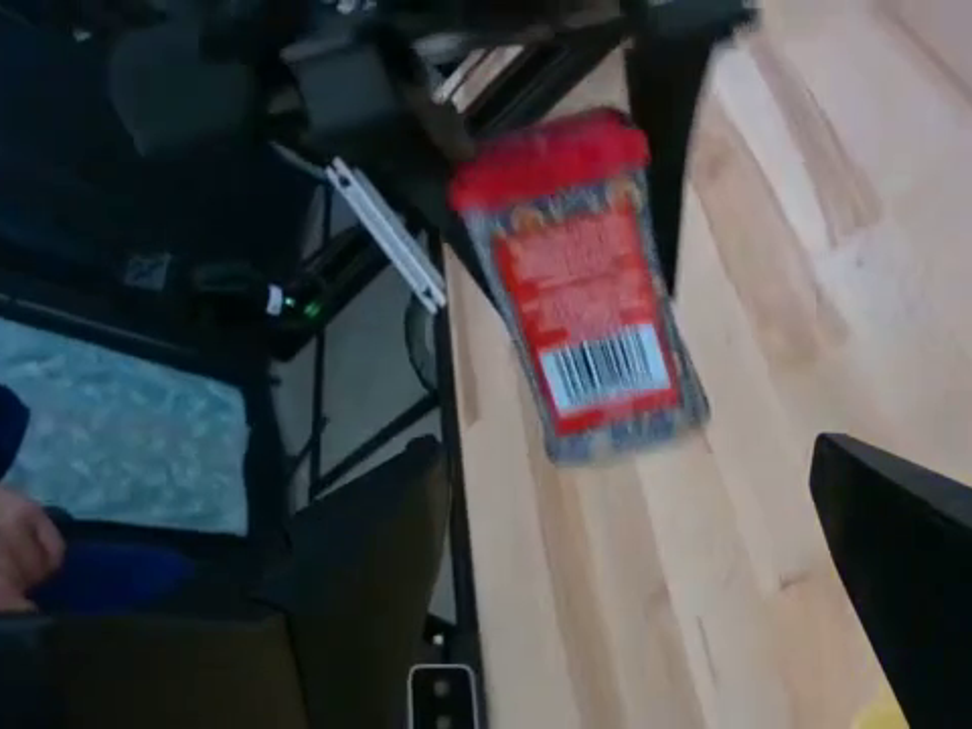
> move needed by the fingertips to reach the red lid near <584, 148>, gripper frame
(Unit: cm) No need to be exact. Digits only. Positive means left and down and forward.
(1, -5, 5)
